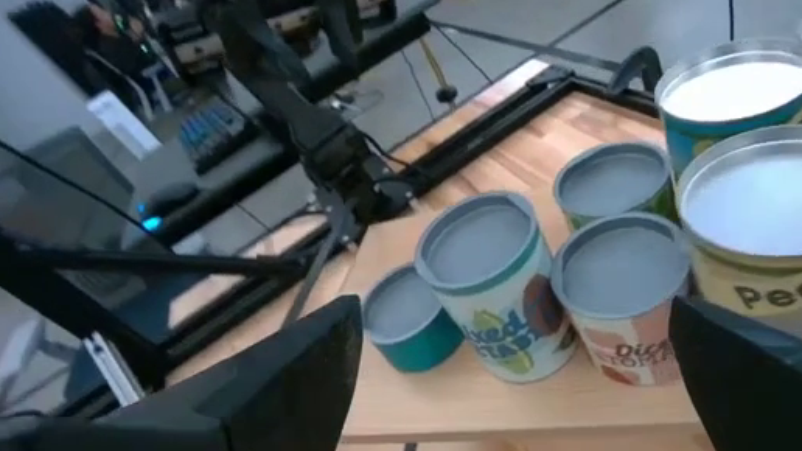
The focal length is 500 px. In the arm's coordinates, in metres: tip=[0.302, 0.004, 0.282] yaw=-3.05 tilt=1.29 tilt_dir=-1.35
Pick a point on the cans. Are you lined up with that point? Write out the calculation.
Cans: at (481, 286)
Where the gripper would land if lowered vertically: (602, 447)
Error right in the image ≈ -0.042 m
Error up in the image ≈ 0.089 m
Image right, in the arm's axes = (cos(yaw), sin(yaw)) = (cos(-3.05), sin(-3.05)) = (-0.996, -0.091)
Image up, in the arm's axes = (-sin(yaw), cos(yaw)) = (0.091, -0.996)
Move = error right · image right + error up · image up = -0.042 · (-0.996, -0.091) + 0.089 · (0.091, -0.996) = (0.050, -0.085) m
Goal = tip + move = (0.302, 0.004) + (0.050, -0.085) = (0.352, -0.081) m
Distance to move = √(0.050² + (-0.085)²) = 0.099 m
Lined up (within 0.02 m)? 0.099 ≥ 0.02, so no
